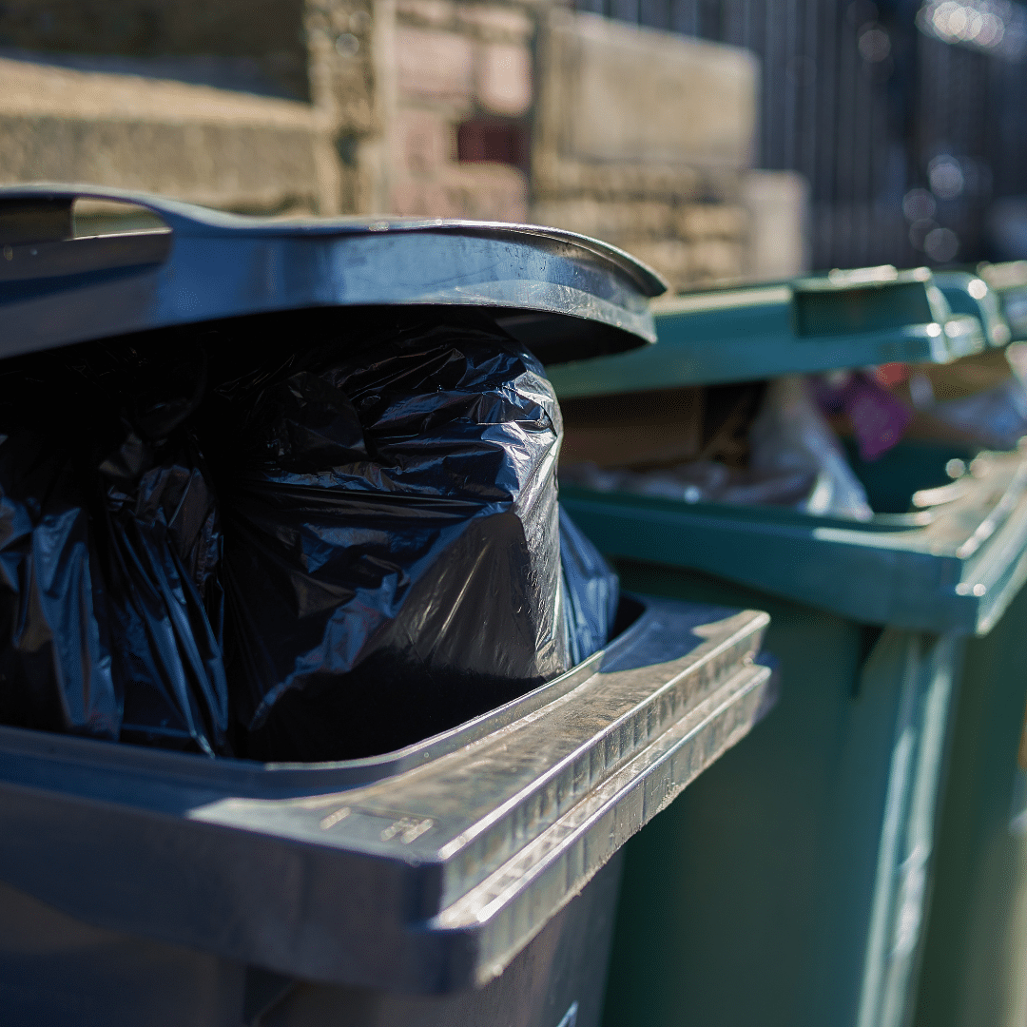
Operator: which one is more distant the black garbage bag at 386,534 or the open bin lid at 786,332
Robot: the open bin lid
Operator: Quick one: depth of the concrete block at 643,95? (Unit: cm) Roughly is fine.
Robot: 344 cm
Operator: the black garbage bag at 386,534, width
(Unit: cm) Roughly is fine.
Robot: 37 cm
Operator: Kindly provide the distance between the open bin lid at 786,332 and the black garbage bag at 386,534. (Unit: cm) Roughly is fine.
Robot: 69 cm
